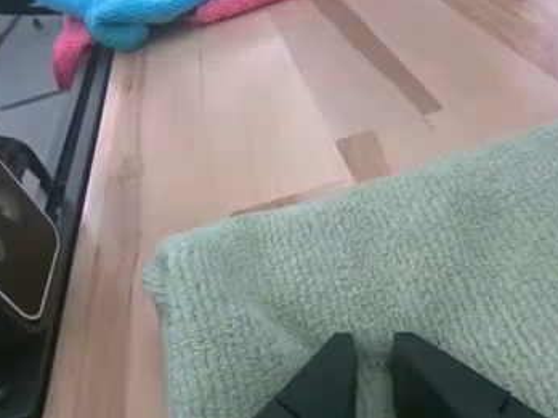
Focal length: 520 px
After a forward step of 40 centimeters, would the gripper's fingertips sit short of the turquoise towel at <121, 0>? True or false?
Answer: false
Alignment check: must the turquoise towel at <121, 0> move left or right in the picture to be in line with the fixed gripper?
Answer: right
